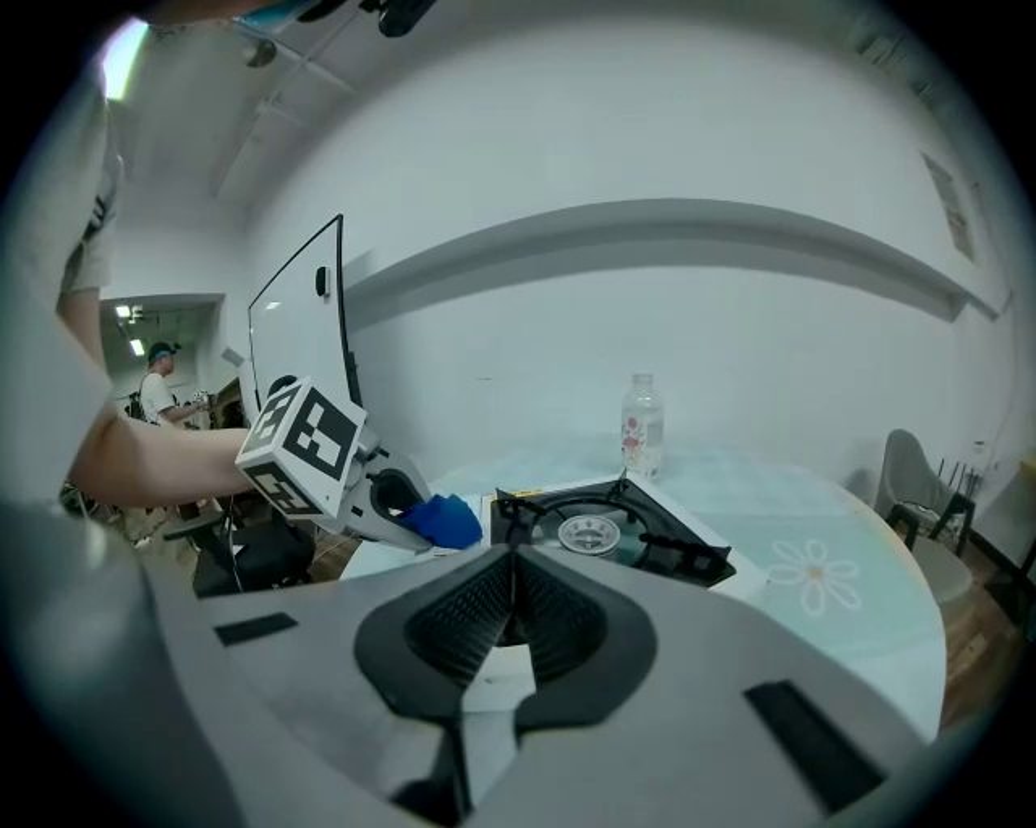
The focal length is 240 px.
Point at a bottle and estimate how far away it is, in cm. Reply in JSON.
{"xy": [641, 406], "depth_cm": 43.0}
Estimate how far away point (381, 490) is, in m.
0.236
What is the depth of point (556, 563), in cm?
8.6
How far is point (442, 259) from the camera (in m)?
0.828
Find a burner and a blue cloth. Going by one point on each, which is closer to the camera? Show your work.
Burner: at (588, 532), depth ≈ 25.5 cm
Blue cloth: at (444, 521), depth ≈ 22.4 cm
Depths: 22.4 < 25.5
Answer: blue cloth
